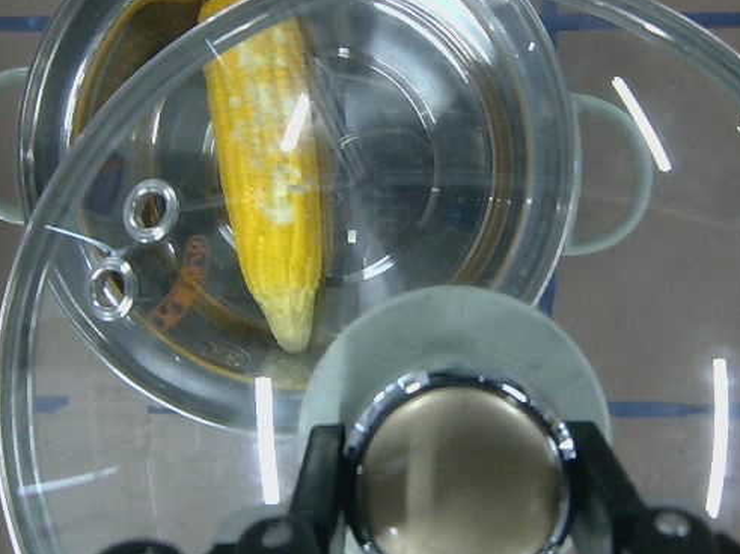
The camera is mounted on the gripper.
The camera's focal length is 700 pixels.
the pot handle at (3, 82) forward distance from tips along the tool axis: 18 cm
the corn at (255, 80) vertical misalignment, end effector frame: 10 cm up
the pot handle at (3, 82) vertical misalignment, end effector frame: 10 cm up
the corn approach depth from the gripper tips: 18 cm
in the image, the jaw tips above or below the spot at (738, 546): above
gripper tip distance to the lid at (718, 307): 32 cm
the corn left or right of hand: left
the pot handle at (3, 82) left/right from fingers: 20 cm to the left
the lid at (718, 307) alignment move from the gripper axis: 18 cm to the right; 3 cm down
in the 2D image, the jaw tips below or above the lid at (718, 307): below
